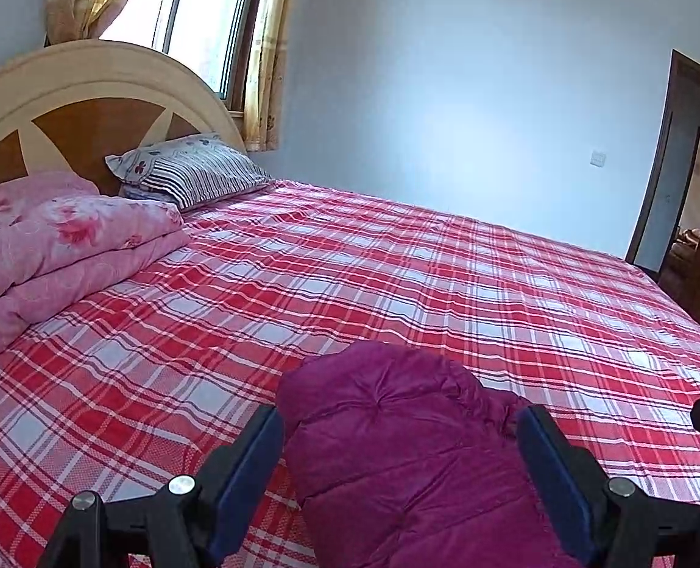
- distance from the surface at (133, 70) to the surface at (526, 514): 142cm
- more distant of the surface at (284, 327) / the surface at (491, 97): the surface at (491, 97)
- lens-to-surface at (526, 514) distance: 21cm
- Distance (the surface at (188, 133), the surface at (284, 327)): 119cm
